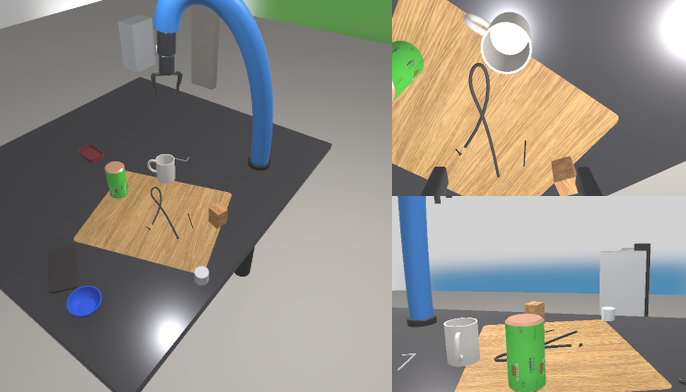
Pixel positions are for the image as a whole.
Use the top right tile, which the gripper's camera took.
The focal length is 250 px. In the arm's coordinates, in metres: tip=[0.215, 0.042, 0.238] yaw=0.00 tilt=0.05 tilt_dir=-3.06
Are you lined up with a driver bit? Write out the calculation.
Driver bit: pixel (525, 152)
Where the gripper would land: (522, 30)
Gap right in the image ≈ 0.012 m
Gap up in the image ≈ -0.248 m
Image right, in the arm's axes = (cos(yaw), sin(yaw)) = (cos(0.00), sin(0.00)) = (1.000, 0.000)
Image up, in the arm's axes = (-sin(yaw), cos(yaw)) = (0.000, 1.000)
Move = gap right · image right + gap up · image up = 0.012 · (1.000, 0.000) + (-0.248) · (0.000, 1.000) = (0.012, -0.248) m
New position = tip + move = (0.215, 0.042) + (0.012, -0.248) = (0.227, -0.206) m
Distance to move = √(0.012² + (-0.248)²) = 0.248 m
Lined up (within 0.02 m)? 0.248 ≥ 0.02, so no
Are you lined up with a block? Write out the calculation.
Block: pixel (564, 176)
Where the gripper would land: (522, 30)
Gap right in the image ≈ 0.089 m
Gap up in the image ≈ -0.260 m
Image right, in the arm's axes = (cos(yaw), sin(yaw)) = (cos(0.00), sin(0.00)) = (1.000, 0.000)
Image up, in the arm's axes = (-sin(yaw), cos(yaw)) = (0.000, 1.000)
Move = gap right · image right + gap up · image up = 0.089 · (1.000, 0.000) + (-0.260) · (0.000, 1.000) = (0.089, -0.260) m
New position = tip + move = (0.215, 0.042) + (0.089, -0.260) = (0.304, -0.218) m
Distance to move = √(0.089² + (-0.260)²) = 0.275 m
Lined up (within 0.02 m)? 0.275 ≥ 0.02, so no
